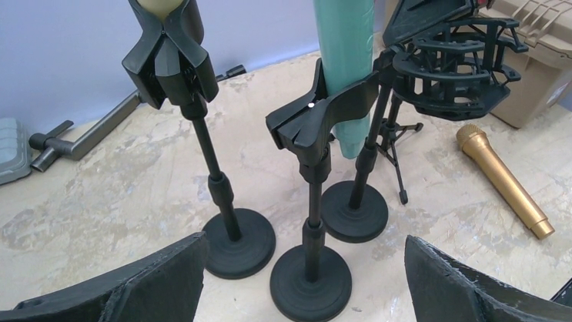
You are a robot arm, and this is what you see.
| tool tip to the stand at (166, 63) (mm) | 154 |
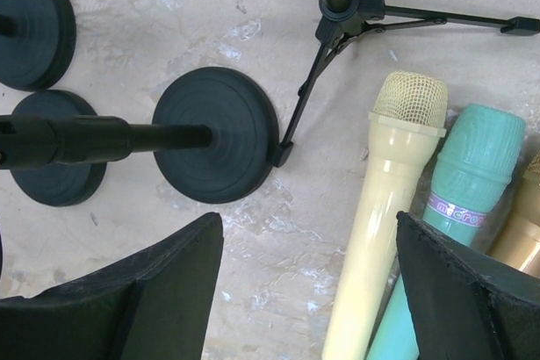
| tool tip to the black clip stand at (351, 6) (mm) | 132 |
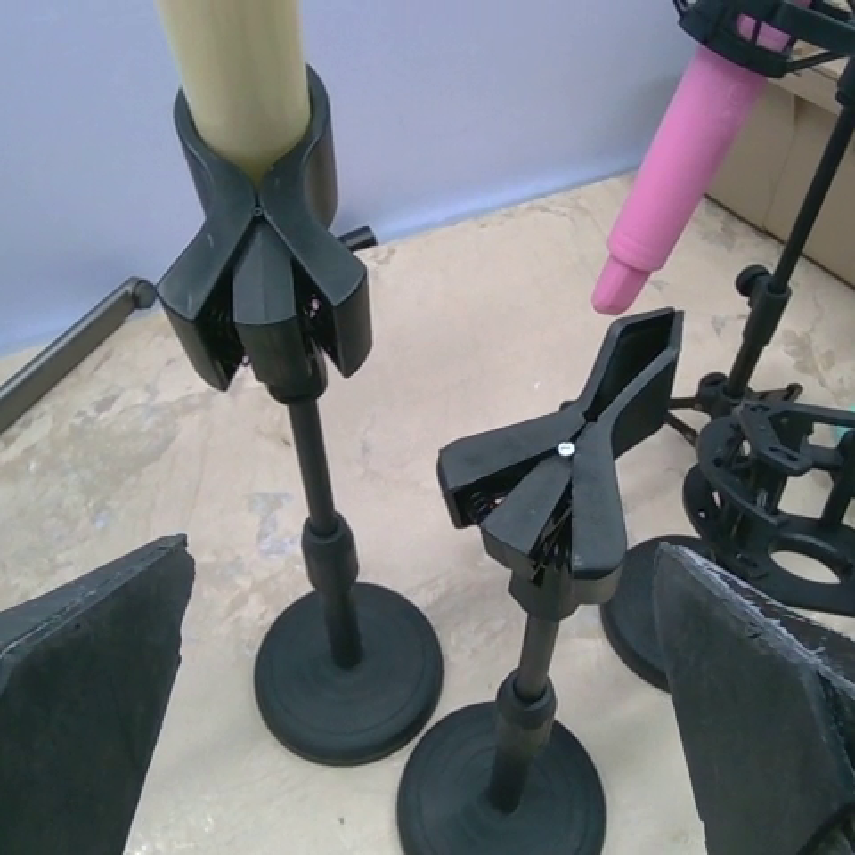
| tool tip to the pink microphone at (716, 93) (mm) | 272 |
